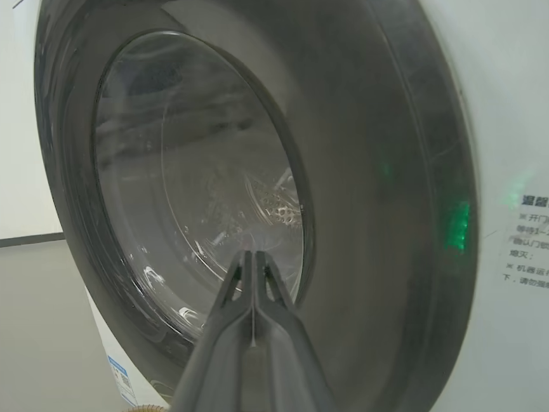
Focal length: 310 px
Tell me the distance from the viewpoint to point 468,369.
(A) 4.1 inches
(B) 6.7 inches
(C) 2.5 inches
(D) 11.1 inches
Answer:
(B) 6.7 inches
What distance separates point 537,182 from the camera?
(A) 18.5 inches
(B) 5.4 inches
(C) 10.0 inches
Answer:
(B) 5.4 inches
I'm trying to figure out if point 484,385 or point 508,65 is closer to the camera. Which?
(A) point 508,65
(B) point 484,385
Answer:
(A) point 508,65
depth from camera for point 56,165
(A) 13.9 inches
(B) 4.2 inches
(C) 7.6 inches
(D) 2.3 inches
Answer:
(A) 13.9 inches
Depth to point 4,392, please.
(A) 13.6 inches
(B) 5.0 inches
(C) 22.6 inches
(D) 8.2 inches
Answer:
(C) 22.6 inches
